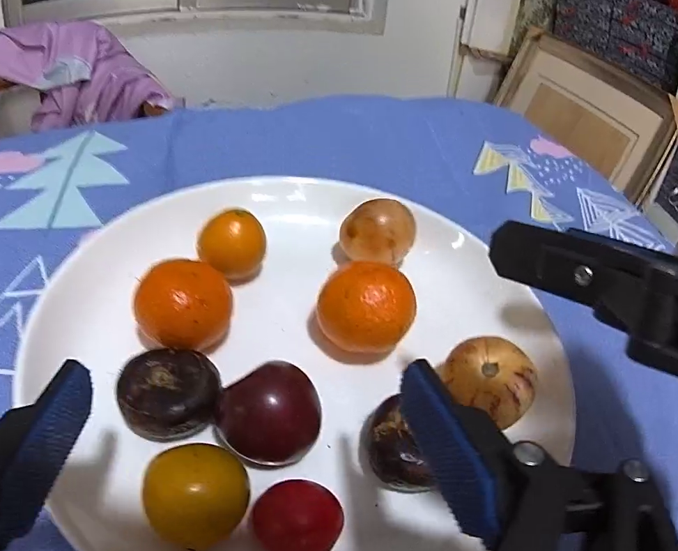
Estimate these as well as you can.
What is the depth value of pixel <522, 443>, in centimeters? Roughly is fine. roughly 8 centimeters
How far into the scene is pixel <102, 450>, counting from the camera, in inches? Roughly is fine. roughly 6 inches
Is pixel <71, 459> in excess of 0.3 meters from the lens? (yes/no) no
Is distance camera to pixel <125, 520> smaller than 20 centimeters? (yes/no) yes
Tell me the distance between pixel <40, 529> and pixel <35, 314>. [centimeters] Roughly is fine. roughly 10 centimeters
